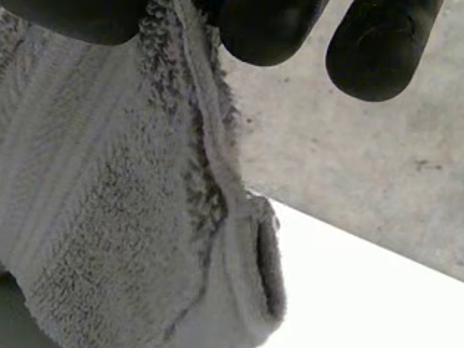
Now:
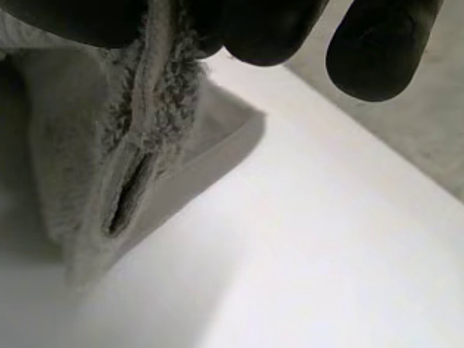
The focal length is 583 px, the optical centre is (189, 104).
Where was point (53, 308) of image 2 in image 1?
out of view
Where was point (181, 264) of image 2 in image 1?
out of view
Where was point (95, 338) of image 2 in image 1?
out of view
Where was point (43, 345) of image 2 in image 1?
out of view
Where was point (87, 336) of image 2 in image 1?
out of view
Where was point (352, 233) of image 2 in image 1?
out of view
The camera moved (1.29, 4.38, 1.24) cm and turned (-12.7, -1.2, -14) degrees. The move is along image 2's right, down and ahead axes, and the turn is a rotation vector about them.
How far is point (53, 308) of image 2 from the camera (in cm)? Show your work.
Match in image 1: out of view, so can't triangulate
Estimated depth ~ 20.5 cm
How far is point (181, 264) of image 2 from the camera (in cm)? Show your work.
Match in image 1: out of view, so can't triangulate
Estimated depth ~ 26.6 cm
